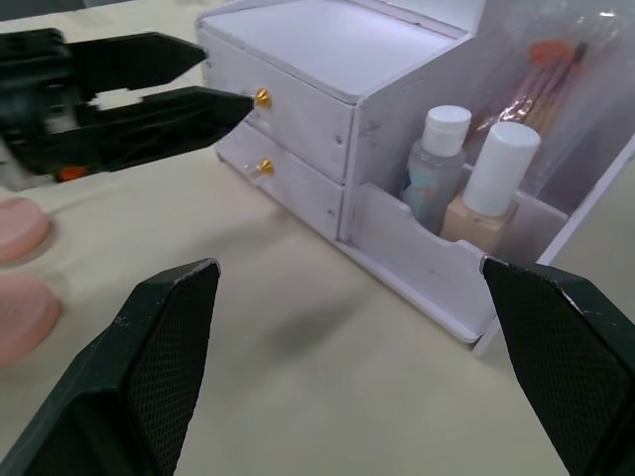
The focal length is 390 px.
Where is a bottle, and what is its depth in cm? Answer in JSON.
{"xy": [438, 156], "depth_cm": 22.1}
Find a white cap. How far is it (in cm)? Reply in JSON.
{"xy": [512, 143], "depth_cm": 18.7}
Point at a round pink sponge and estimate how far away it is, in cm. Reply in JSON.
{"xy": [30, 307], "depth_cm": 23.6}
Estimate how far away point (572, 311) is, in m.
0.068
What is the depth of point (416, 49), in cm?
26.6
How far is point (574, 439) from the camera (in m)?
0.068
